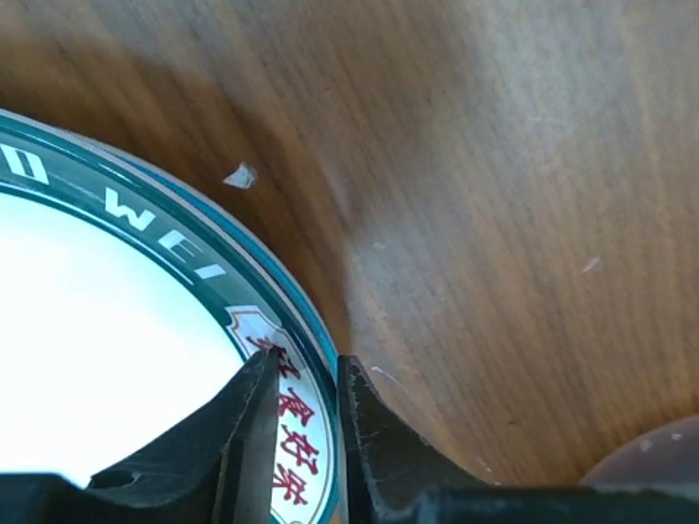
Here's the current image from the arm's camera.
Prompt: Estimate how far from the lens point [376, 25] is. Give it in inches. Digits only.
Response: 5.6

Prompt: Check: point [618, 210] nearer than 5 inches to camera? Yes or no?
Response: no

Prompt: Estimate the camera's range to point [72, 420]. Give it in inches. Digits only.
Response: 7.3

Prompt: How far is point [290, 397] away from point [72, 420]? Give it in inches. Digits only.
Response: 3.3

